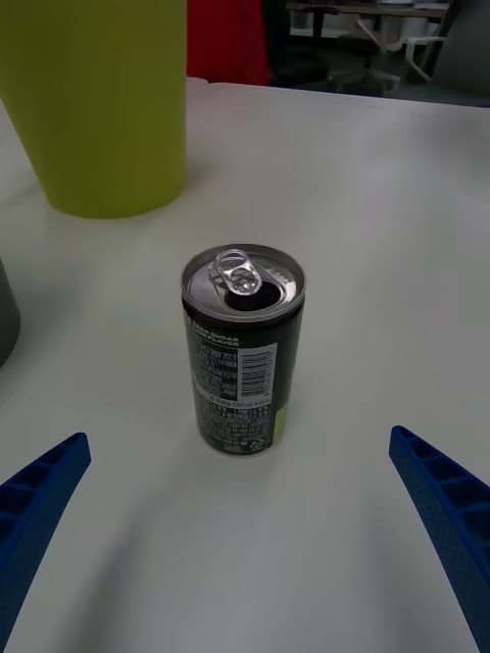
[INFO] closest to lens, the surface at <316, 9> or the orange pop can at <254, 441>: no orange pop can in this image
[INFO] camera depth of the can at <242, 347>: 6 inches
